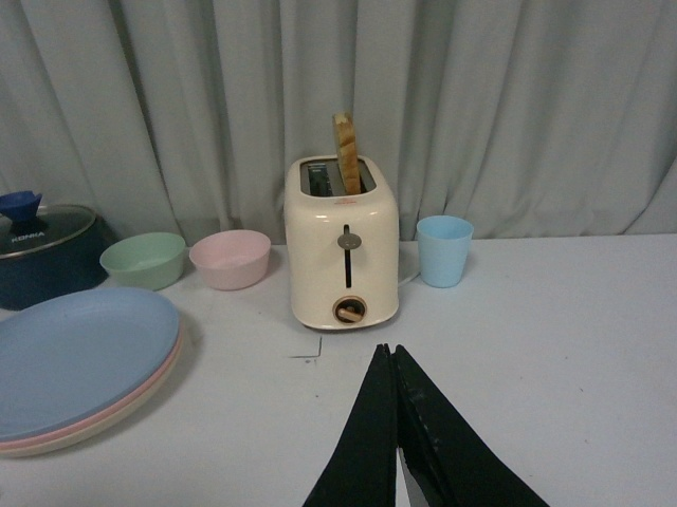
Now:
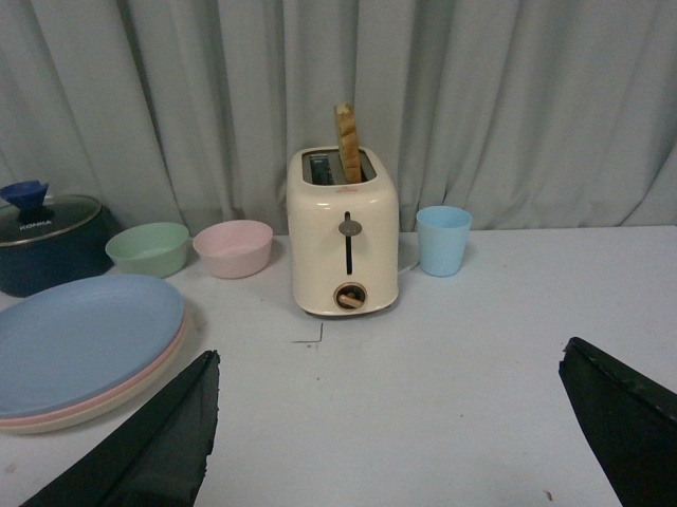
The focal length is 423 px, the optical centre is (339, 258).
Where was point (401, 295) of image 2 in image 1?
[401, 307]
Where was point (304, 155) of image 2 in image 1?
[302, 165]
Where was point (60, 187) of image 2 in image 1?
[54, 197]
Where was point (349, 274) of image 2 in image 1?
[348, 287]
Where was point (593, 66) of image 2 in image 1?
[596, 73]
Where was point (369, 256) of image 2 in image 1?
[369, 269]
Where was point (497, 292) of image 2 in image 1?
[500, 303]
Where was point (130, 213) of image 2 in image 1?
[126, 223]
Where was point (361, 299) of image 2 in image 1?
[360, 313]
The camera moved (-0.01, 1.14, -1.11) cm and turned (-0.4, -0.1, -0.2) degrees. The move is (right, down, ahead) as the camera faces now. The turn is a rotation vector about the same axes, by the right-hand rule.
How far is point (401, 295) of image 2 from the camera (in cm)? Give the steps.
Match in image 1: (401, 307)
Lens distortion: small
With the camera's turn undone = (401, 307) rotated by (0.4, 0.1, 0.2) degrees = (402, 304)
Parallax in y = 304 - 295 = 9 px, too small to triangulate
Depth by eye ~ 57.4 cm
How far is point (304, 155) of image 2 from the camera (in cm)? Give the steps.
Match in image 1: (302, 165)
Lens distortion: small
With the camera's turn undone = (302, 165) rotated by (0.4, 0.1, 0.2) degrees = (303, 162)
Parallax in y = 162 - 155 = 7 px, too small to triangulate
Depth by eye ~ 60.4 cm
